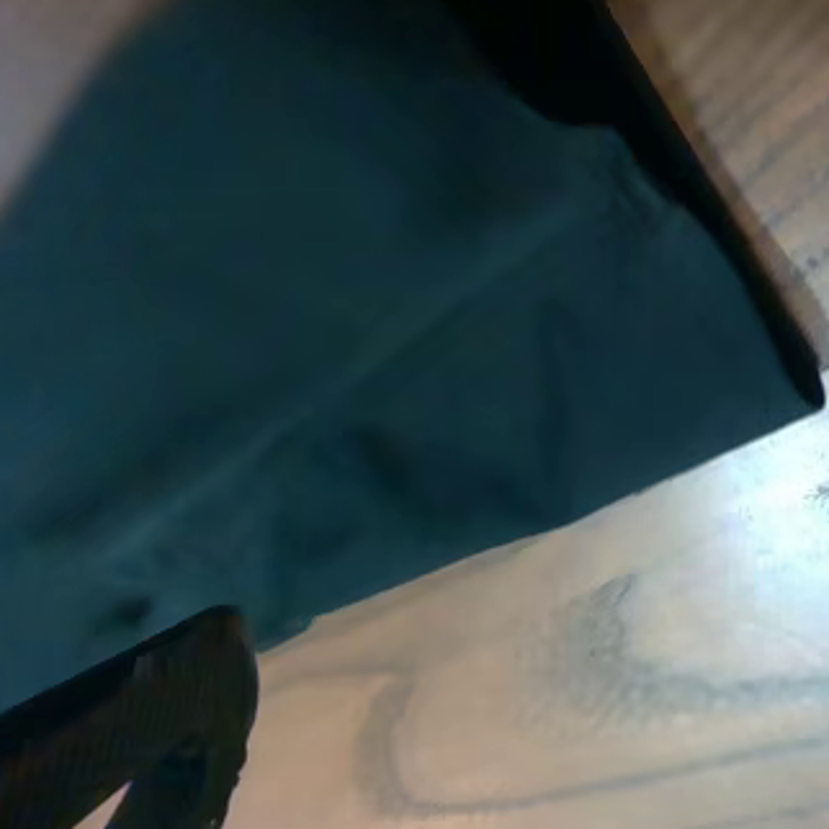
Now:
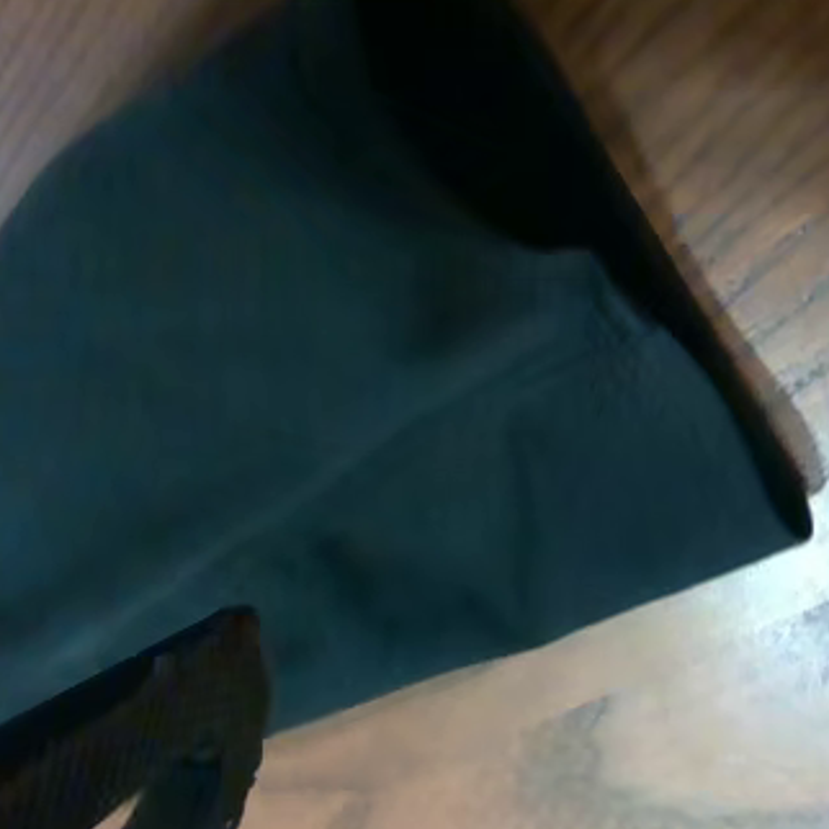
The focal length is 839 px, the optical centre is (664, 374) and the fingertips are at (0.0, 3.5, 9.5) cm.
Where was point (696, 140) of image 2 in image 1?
[714, 25]
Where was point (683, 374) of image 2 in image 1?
[703, 255]
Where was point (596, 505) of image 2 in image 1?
[620, 385]
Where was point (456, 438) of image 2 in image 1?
[486, 324]
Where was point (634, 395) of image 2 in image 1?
[656, 277]
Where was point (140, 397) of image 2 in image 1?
[180, 299]
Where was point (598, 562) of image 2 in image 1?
[623, 441]
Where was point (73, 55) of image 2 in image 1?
out of view
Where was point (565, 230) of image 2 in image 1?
[587, 110]
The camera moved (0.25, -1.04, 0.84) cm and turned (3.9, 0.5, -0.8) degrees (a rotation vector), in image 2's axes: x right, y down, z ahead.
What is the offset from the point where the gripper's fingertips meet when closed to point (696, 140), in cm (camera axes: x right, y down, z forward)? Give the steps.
Match in image 1: (714, 25)
Lens distortion: small
Corrected for the turn = (714, 25) rotated by (-3.9, -0.5, 0.8) degrees = (710, 91)
Parallax in y = 91 - 140 = -49 px
Pixels from centre = 91 - 374 = -283 px
Depth = (focal length * move down - pixels from centre * move ahead) / parallax = (839 * (-1.04) - (-283) * 0.84) / (-49) = (-872.56 - (-237.72)) / (-49) = -634.84 / (-49) = 13.0 cm
Right of the camera = (x - centre x) * depth / focal length = (696 - 664) * 13.0 / 839 = 0.5 cm
Down from the camera = (y - centre y) * depth / focal length = (140 - 374) * 13.0 / 839 = -3.6 cm
Offset = (right, down, depth) - fingertips = (0.5, -3.6, 13.0) - (0.0, 3.5, 9.5) = (0.5, -7.1, 3.5) cm
Would the fingertips close on that exact spot? no
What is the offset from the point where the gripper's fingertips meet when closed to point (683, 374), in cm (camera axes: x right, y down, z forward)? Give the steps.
Match in image 1: (703, 255)
Lens distortion: small
Corrected for the turn = (703, 255) rotated by (-3.9, -0.5, 0.8) degrees = (697, 313)
Parallax in y = 313 - 374 = -61 px
Pixels from centre = 313 - 374 = -61 px
Depth = (focal length * move down - pixels from centre * move ahead) / parallax = (839 * (-1.04) - (-61) * 0.84) / (-61) = (-872.56 - (-51.24)) / (-61) = -821.32 / (-61) = 13.5 cm
Right of the camera = (x - centre x) * depth / focal length = (683 - 664) * 13.5 / 839 = 0.3 cm
Down from the camera = (y - centre y) * depth / focal length = (374 - 374) * 13.5 / 839 = 0.0 cm
Offset = (right, down, depth) - fingertips = (0.3, 0.0, 13.5) - (0.0, 3.5, 9.5) = (0.3, -3.5, 4.0) cm
Would the fingertips close on that exact spot? no
